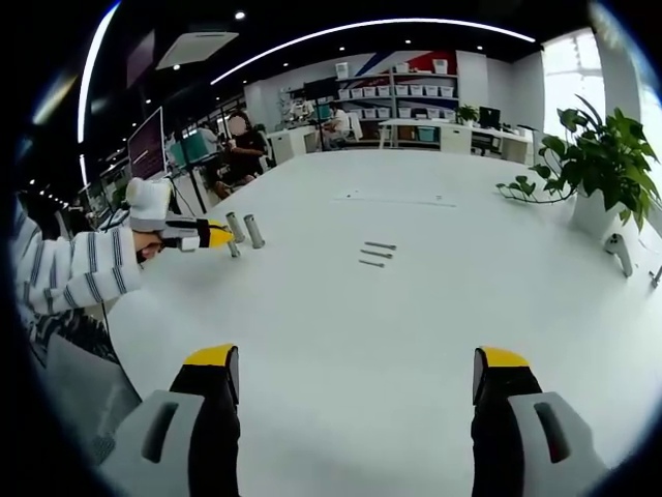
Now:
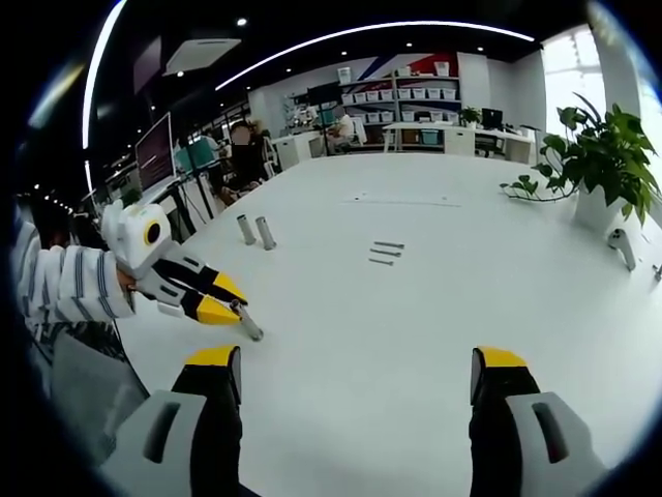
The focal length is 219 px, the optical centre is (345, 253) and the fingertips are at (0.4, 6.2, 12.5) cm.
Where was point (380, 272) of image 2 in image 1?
[371, 273]
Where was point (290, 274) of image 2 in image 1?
[278, 274]
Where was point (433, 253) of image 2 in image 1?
[427, 254]
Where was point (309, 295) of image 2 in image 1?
[298, 297]
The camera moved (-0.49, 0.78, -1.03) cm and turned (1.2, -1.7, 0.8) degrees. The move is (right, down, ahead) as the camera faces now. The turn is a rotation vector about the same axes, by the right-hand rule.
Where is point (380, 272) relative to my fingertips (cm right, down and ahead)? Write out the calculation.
Same point in image 1: (371, 273)
Lens distortion: small
With the camera's turn undone = (371, 273) rotated by (-1.2, 1.7, -0.8) degrees = (378, 277)
Shift in y = 277 - 272 = 5 px, too small to triangulate
Depth ≈ 31.6 cm
Right of the camera = (x - centre x) * depth / focal length = (380 - 345) * 31.6 / 219 = 5.1 cm
Down from the camera = (y - centre y) * depth / focal length = (272 - 253) * 31.6 / 219 = 2.7 cm
Offset = (right, down, depth) - fingertips = (5.1, 2.7, 31.6) - (0.4, 6.2, 12.5) = (4.7, -3.5, 19.1) cm
Would the fingertips close on that exact spot? no
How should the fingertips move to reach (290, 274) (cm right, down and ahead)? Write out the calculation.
Same point in image 1: (278, 274)
Lens distortion: small
With the camera's turn undone = (278, 274) rotated by (-1.2, 1.7, -0.8) degrees = (285, 279)
Shift in x = 285 - 290 = -5 px, too small to triangulate
Depth ≈ 34.3 cm
Right of the camera ≈ -8.9 cm
Down from the camera ≈ 3.5 cm
Offset = (right, down, depth) - fingertips = (-8.9, 3.5, 34.3) - (0.4, 6.2, 12.5) = (-9.3, -2.7, 21.8) cm
Would the fingertips close on that exact spot? no
